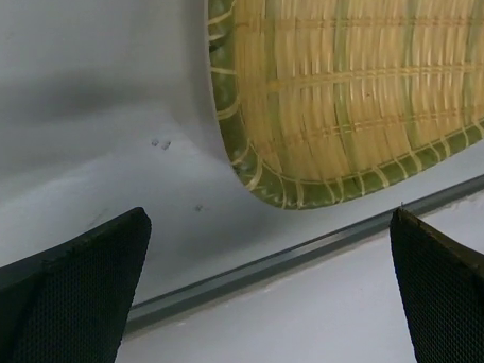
end effector tip to the yellow-green fan-shaped dish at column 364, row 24 distance:
120 mm
the metal rail camera depth:
218 mm
the metal rail offset left or right of the gripper:
left by 58 mm
